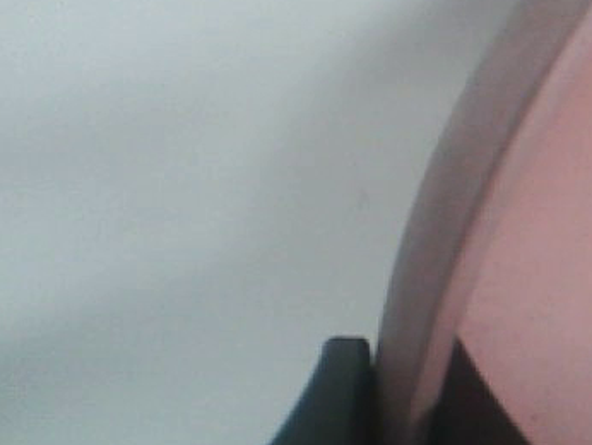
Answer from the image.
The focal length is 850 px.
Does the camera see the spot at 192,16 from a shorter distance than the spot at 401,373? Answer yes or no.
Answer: no
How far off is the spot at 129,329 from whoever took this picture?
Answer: approximately 23.7 centimetres
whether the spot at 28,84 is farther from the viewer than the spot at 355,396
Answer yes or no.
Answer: yes
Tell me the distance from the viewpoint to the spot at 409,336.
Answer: approximately 9.8 centimetres
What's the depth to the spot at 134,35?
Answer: approximately 21.6 centimetres
